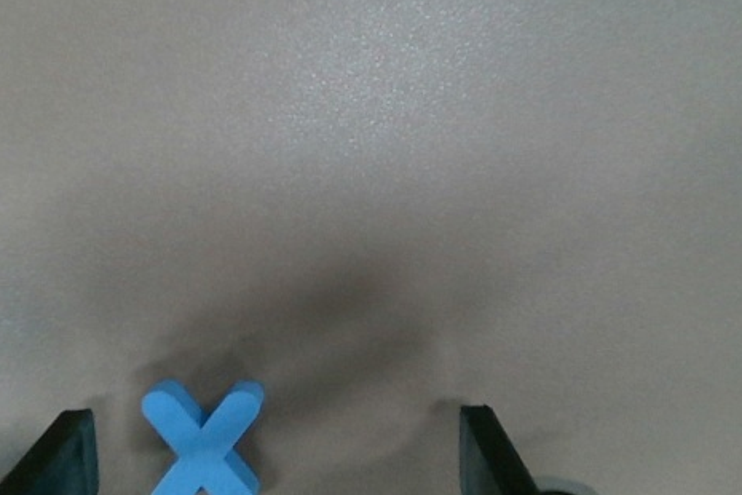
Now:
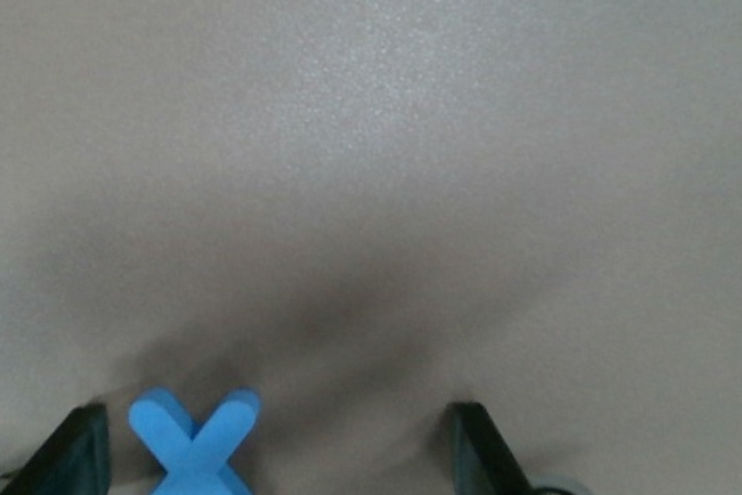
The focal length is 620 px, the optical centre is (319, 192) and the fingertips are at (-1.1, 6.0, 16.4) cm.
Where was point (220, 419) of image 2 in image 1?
[227, 408]
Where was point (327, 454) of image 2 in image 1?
[328, 440]
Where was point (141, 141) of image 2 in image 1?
[151, 149]
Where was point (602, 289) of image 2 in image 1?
[582, 287]
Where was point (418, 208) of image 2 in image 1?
[411, 211]
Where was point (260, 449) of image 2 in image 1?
[265, 436]
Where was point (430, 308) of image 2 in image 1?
[422, 305]
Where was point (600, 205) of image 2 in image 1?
[580, 208]
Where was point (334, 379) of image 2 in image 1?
[333, 370]
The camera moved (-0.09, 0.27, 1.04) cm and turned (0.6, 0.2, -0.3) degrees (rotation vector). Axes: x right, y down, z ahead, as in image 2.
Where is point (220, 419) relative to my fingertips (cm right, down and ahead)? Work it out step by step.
In image 1: (227, 408)
Lens distortion: small
Corrected for the turn = (227, 408) rotated by (-0.6, -0.2, 0.3) degrees = (223, 415)
Parallax in y = 415 - 419 = -4 px, too small to triangulate
Depth ≈ 13.8 cm
Right of the camera = (x - centre x) · depth / focal length = (220 - 319) · 13.8 / 620 = -2.2 cm
Down from the camera = (y - centre y) · depth / focal length = (419 - 192) · 13.8 / 620 = 5.1 cm
From the fingertips = (right, down, depth) - fingertips = (-2.2, 5.1, 13.8) - (-1.1, 6.0, 16.4) = (-1.1, -0.9, -2.6) cm
If I closed now, would that point be between the fingertips? maybe
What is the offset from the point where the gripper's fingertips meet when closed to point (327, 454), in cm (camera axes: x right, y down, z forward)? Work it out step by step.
In image 1: (328, 440)
Lens distortion: small
Corrected for the turn = (328, 440) rotated by (-0.6, -0.2, 0.3) degrees = (325, 448)
Parallax in y = 448 - 454 = -6 px, too small to triangulate
Depth ≈ 14.6 cm
Right of the camera = (x - centre x) · depth / focal length = (327 - 319) · 14.6 / 620 = 0.2 cm
Down from the camera = (y - centre y) · depth / focal length = (454 - 192) · 14.6 / 620 = 6.2 cm
From the fingertips = (right, down, depth) - fingertips = (0.2, 6.2, 14.6) - (-1.1, 6.0, 16.4) = (1.3, 0.2, -1.8) cm
If I closed now, would that point be between the fingertips? yes
